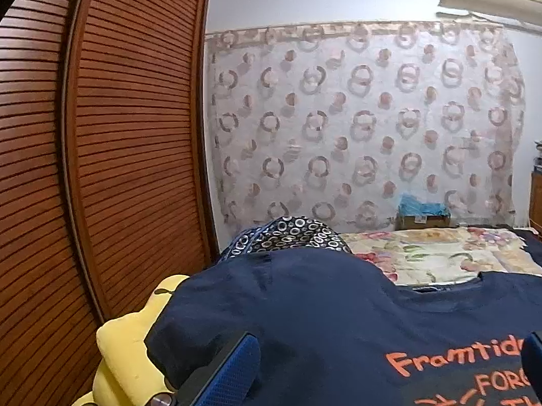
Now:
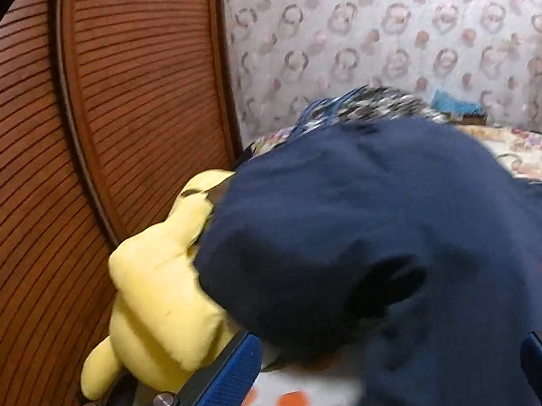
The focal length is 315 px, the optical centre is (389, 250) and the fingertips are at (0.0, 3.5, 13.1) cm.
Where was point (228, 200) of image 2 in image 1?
[171, 303]
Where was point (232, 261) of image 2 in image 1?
[165, 342]
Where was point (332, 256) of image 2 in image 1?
[209, 343]
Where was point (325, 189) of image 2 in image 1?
[221, 303]
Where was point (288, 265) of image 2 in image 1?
[187, 346]
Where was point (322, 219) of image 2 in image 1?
[213, 321]
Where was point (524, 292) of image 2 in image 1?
[343, 380]
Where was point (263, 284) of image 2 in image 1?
[177, 356]
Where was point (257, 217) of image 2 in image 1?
[180, 317]
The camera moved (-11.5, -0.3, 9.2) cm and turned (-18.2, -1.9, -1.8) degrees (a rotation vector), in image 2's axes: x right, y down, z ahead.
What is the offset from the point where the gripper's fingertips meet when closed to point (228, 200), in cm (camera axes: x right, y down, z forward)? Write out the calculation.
In image 1: (171, 303)
Lens distortion: too large to triangulate
Depth by eye ≈ 17.3 cm
Right of the camera ≈ -9.8 cm
Down from the camera ≈ -3.1 cm
From the fingertips = (right, down, depth) − fingertips = (-9.8, -3.1, 17.3) − (0.0, 3.5, 13.1) = (-9.8, -6.6, 4.2) cm
Would the fingertips close on that exact spot? no
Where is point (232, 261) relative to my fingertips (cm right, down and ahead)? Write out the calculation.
In image 1: (165, 342)
Lens distortion: too large to triangulate
Depth by eye ≈ 15.6 cm
Right of the camera ≈ -8.5 cm
Down from the camera ≈ 0.6 cm
From the fingertips = (right, down, depth) − fingertips = (-8.5, 0.6, 15.6) − (0.0, 3.5, 13.1) = (-8.5, -2.9, 2.5) cm
Would the fingertips close on that exact spot? no
